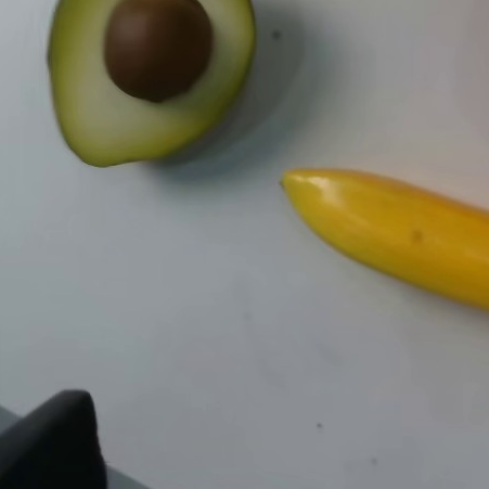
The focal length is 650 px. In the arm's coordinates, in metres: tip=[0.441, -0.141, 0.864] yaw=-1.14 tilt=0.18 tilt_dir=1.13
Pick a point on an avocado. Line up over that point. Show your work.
Avocado: at (150, 65)
Going straight down, the gripper lands at: (379, 251)
Offset right in the picture: about -0.075 m
Offset up in the picture: about 0.062 m
Picture right, in the arm's axes = (cos(yaw), sin(yaw)) = (cos(-1.14), sin(-1.14)) = (0.418, -0.909)
Picture up, in the arm's axes = (-sin(yaw), cos(yaw)) = (0.909, 0.418)
Move = offset right * picture right + offset up * picture up = -0.075 * (0.418, -0.909) + 0.062 * (0.909, 0.418) = (0.025, 0.094) m
New position = tip + move = (0.441, -0.141) + (0.025, 0.094) = (0.466, -0.047) m
Length of the move = sqrt(0.025^2 + 0.094^2) = 0.097 m
Lined up before the move (within 0.02 m)? 0.097 >= 0.02, so no
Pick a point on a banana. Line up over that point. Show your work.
Banana: at (474, 249)
Going straight down, the gripper lands at: (379, 251)
Offset right in the picture: about 0.032 m
Offset up in the picture: about 0.002 m
Picture right, in the arm's axes = (cos(yaw), sin(yaw)) = (cos(-1.14), sin(-1.14)) = (0.418, -0.909)
Picture up, in the arm's axes = (-sin(yaw), cos(yaw)) = (0.909, 0.418)
Move = offset right * picture right + offset up * picture up = 0.032 * (0.418, -0.909) + 0.002 * (0.909, 0.418) = (0.015, -0.028) m
New position = tip + move = (0.441, -0.141) + (0.015, -0.028) = (0.456, -0.169) m
Length of the move = sqrt(0.015^2 + (-0.028)^2) = 0.032 m
Lined up before the move (within 0.02 m)? 0.032 >= 0.02, so no
